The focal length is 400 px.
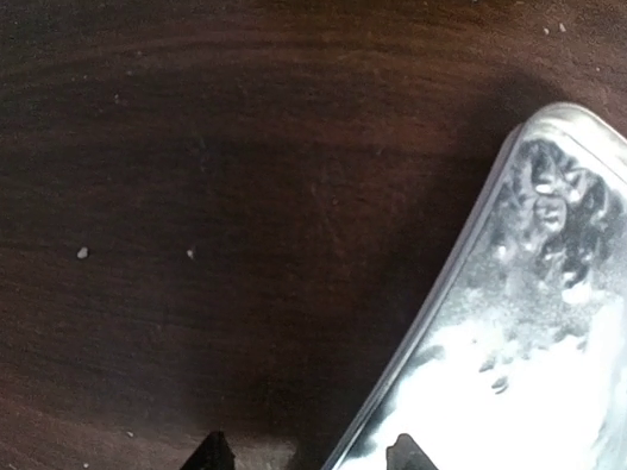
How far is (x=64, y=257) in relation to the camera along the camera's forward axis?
104 millimetres

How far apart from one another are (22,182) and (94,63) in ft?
0.144

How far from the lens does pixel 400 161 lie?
0.105 meters

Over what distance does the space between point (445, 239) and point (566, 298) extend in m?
0.045

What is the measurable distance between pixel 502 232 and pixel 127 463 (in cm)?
13.6

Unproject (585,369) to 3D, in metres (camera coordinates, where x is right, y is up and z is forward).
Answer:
(0.090, -0.044, 0.106)

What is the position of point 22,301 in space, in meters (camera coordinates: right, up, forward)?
(-0.094, -0.021, 0.104)

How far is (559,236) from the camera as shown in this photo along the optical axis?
105 millimetres

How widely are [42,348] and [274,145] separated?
0.097 m

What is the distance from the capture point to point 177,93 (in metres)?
0.103

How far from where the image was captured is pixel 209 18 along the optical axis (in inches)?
4.04

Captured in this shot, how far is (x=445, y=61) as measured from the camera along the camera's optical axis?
0.104m

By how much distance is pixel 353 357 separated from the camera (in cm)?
10.6

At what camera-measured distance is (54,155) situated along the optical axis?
0.338 ft

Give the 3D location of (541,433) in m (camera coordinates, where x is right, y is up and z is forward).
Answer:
(0.076, -0.065, 0.107)

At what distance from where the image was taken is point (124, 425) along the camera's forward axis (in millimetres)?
106

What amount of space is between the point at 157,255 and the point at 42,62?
0.077m

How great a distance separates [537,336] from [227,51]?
123mm
